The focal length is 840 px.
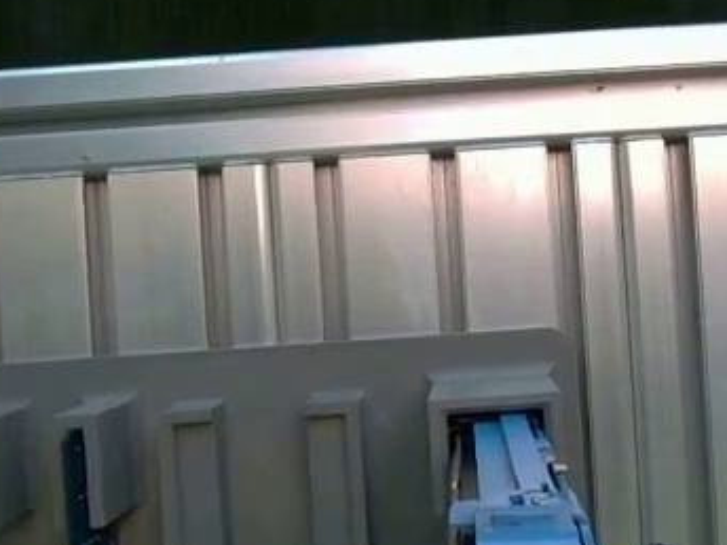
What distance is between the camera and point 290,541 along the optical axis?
28.1 cm

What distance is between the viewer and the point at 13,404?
0.958ft

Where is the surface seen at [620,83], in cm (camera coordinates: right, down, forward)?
(8.7, -6.4, 27.3)

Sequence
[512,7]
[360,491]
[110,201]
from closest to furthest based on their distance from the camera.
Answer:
[360,491]
[110,201]
[512,7]

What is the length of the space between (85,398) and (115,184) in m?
0.072

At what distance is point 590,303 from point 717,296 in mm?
43

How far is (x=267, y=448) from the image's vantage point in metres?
0.281

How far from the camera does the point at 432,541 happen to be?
27.5cm

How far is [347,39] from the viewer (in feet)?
3.572

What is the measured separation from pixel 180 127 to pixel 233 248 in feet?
0.147

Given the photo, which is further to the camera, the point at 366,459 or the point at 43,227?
the point at 43,227

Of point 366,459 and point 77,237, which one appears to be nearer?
point 366,459

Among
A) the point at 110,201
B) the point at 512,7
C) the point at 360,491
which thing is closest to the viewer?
the point at 360,491

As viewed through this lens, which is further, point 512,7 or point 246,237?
point 512,7

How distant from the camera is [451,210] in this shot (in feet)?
0.928

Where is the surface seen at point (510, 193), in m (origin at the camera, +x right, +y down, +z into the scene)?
(0.050, -0.027, 0.278)

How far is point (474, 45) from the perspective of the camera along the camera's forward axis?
10.96 inches

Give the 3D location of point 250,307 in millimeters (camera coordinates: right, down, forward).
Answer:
(-37, 12, 290)

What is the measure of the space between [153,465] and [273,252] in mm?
80

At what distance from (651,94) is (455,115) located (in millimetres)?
67

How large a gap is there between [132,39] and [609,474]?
1006 mm

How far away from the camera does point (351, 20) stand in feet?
3.558

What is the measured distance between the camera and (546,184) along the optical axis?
277 millimetres
